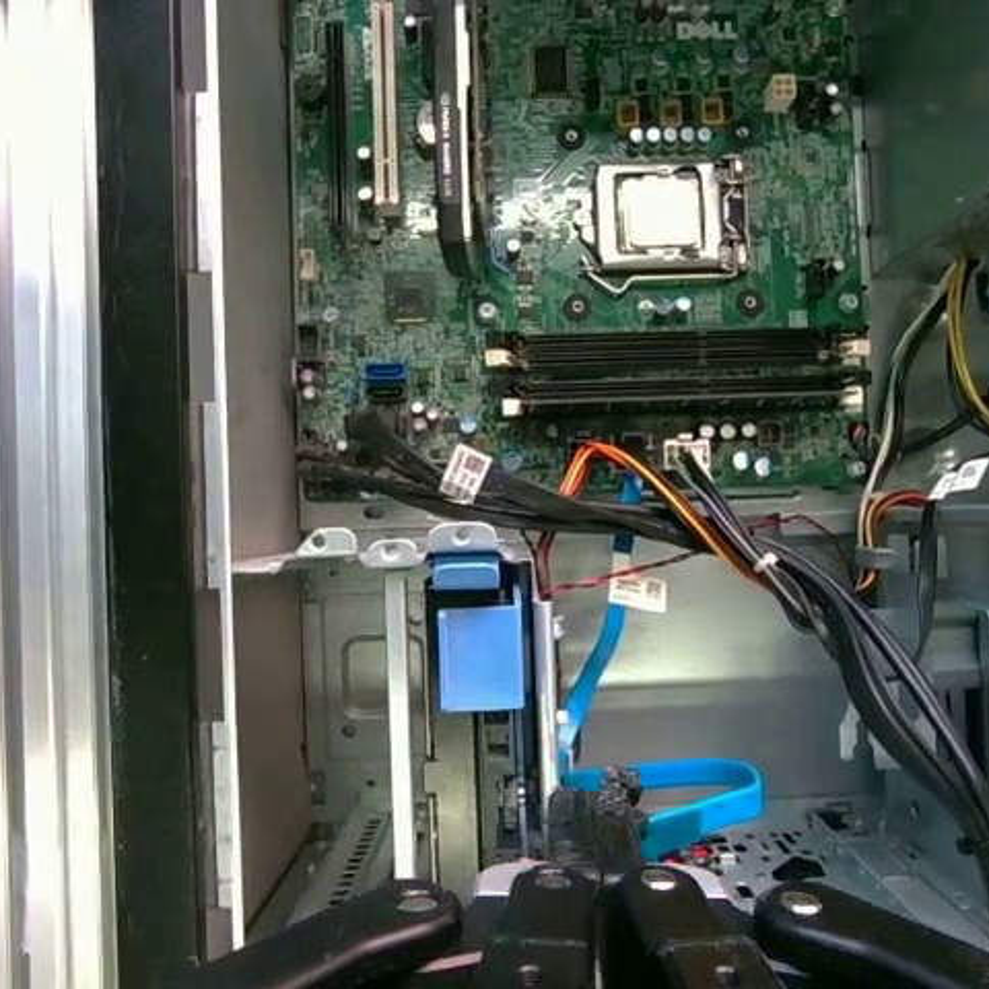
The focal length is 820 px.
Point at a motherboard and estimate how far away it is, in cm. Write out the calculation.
Pixel: (575, 211)
Edge pixels: (297, 245), (858, 245)
Span in pixels = 858 - 297 = 561 px
True span: about 24.1 cm
Distance from the camera = focal length * true span / span in pixels = 820 * 24.1 / 561 = 35.2 cm
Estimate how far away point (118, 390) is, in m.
0.188
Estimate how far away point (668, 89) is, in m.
0.352
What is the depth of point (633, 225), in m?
0.346
